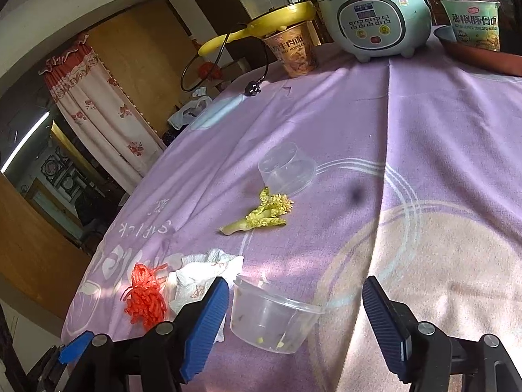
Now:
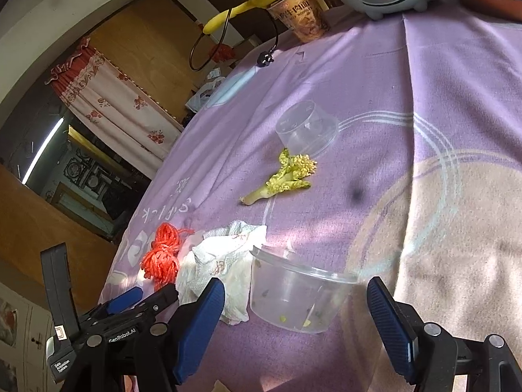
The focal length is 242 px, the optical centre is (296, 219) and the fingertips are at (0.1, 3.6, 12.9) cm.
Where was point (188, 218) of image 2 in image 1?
[166, 239]
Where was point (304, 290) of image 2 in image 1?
[277, 317]
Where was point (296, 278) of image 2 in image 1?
[271, 306]
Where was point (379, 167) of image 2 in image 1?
[350, 212]
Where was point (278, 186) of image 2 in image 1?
[256, 221]
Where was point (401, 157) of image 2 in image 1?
[370, 204]
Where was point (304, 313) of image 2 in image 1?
[277, 337]
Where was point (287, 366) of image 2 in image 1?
[259, 383]
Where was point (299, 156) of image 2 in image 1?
[278, 196]
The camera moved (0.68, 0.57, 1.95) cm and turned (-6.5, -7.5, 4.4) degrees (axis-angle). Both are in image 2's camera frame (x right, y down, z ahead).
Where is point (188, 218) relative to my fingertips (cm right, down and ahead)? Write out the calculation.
Match in image 1: (166, 239)
Lens distortion: too large to triangulate
Depth ≈ 27.2 cm
Right of the camera ≈ -13.1 cm
Down from the camera ≈ -0.1 cm
From the fingertips = (right, down, depth) − fingertips = (-13.1, -0.1, 27.2) − (0.1, 3.6, 12.9) = (-13.2, -3.7, 14.3) cm
Between the fingers? no
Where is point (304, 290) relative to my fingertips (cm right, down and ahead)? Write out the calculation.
Match in image 1: (277, 317)
Lens distortion: small
With the camera's turn undone = (277, 317) rotated by (6.5, 7.5, -4.4) degrees = (315, 286)
Parallax in x = 315 − 304 = 11 px
Pixels from centre = 315 − 296 = 19 px
Depth = (focal length × move right − pixels from centre × move ahead) ÷ parallax = (242 × 0.68 − 19 × 1.95) ÷ 11 = (164.56 − 37.05) ÷ 11 = 127.51 ÷ 11 = 11.6 cm
Right of the camera = (x − centre x) × depth ÷ focal length = (304 − 296) × 11.6 ÷ 242 = 0.4 cm
Down from the camera = (y − centre y) × depth ÷ focal length = (290 − 219) × 11.6 ÷ 242 = 3.4 cm
From the fingertips = (right, down, depth) − fingertips = (0.4, 3.4, 11.6) − (0.1, 3.6, 12.9) = (0.3, -0.2, -1.3) cm
Between the fingers? yes
